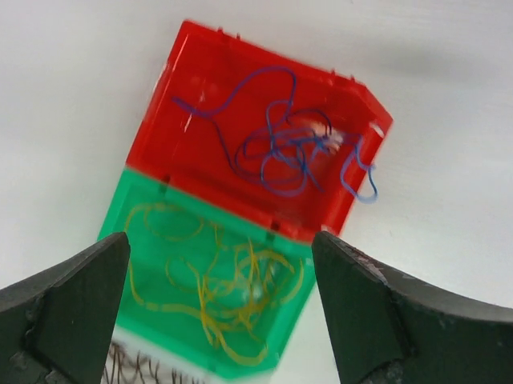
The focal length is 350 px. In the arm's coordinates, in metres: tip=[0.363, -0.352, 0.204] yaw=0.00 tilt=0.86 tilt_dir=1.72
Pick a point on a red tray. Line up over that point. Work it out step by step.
Red tray: at (177, 154)
Going straight down, the gripper lands at: (246, 213)
Offset right in the image ≈ -0.071 m
Offset up in the image ≈ 0.050 m
Image right, in the arm's axes = (cos(yaw), sin(yaw)) = (cos(0.00), sin(0.00)) = (1.000, 0.000)
Image up, in the arm's axes = (-sin(yaw), cos(yaw)) = (0.000, 1.000)
Move = offset right · image right + offset up · image up = -0.071 · (1.000, 0.000) + 0.050 · (0.000, 1.000) = (-0.071, 0.050) m
Goal = tip + move = (0.363, -0.352) + (-0.071, 0.050) = (0.292, -0.302) m
Distance to move = √((-0.071)² + 0.050²) = 0.087 m
Lined up before the move (within 0.02 m)? 0.087 ≥ 0.02, so no
